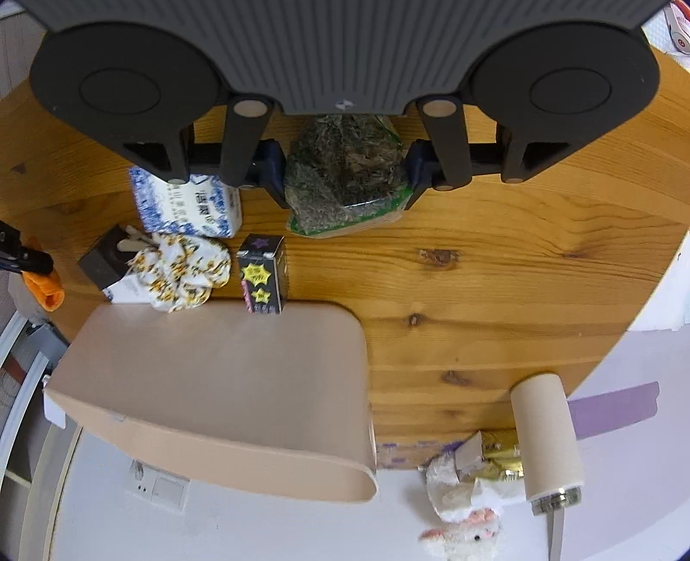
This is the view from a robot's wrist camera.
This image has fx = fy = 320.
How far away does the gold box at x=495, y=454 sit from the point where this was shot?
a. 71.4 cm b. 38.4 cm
b
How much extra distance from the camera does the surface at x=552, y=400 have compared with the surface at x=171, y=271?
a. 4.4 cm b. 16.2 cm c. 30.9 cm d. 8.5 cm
d
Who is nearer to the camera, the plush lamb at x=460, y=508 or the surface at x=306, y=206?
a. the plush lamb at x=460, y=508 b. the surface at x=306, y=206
b
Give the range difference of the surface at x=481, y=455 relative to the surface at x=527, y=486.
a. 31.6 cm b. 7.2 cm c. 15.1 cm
c
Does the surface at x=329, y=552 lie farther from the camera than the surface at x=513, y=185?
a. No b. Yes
b
